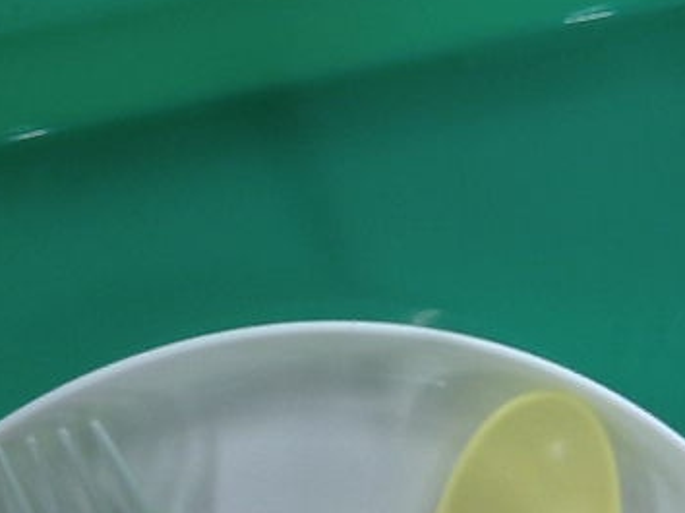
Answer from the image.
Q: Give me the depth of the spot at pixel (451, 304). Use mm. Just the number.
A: 169
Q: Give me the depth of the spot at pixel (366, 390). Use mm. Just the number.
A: 162
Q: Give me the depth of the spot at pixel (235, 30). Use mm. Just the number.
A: 156
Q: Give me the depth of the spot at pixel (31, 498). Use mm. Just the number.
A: 160
